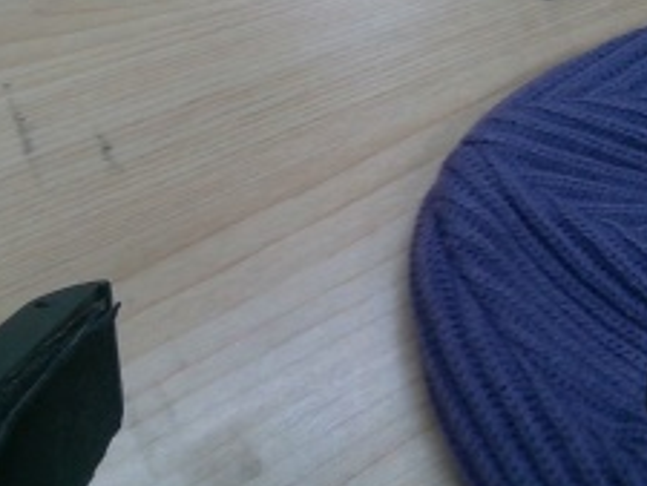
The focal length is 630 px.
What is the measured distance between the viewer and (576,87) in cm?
18.5

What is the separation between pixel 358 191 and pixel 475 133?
0.119 ft

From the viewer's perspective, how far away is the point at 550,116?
0.179 metres

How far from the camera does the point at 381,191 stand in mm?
182

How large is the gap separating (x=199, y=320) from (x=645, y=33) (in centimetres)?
15.9

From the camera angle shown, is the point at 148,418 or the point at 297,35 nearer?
the point at 148,418

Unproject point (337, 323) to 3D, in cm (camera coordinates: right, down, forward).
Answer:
(0.4, 2.1, 16.3)

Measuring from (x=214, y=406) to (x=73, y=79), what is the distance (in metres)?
0.115

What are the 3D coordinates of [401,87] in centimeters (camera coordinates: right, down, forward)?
(2.4, -4.9, 19.9)

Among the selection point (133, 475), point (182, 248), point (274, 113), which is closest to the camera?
point (133, 475)

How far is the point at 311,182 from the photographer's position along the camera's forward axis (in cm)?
18.2

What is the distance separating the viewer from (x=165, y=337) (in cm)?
16.0

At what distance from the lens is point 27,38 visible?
205 mm

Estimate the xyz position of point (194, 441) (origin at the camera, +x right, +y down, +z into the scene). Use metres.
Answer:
(-0.031, 0.048, 0.149)

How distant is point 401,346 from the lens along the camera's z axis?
0.160m

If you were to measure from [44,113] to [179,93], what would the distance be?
41mm

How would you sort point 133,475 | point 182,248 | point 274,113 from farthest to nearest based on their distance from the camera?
1. point 274,113
2. point 182,248
3. point 133,475

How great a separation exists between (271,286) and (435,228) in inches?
1.81

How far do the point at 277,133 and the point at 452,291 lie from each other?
7.3 centimetres

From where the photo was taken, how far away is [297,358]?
15.9cm

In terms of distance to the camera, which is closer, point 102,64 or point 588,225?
point 588,225

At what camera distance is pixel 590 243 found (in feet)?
0.507
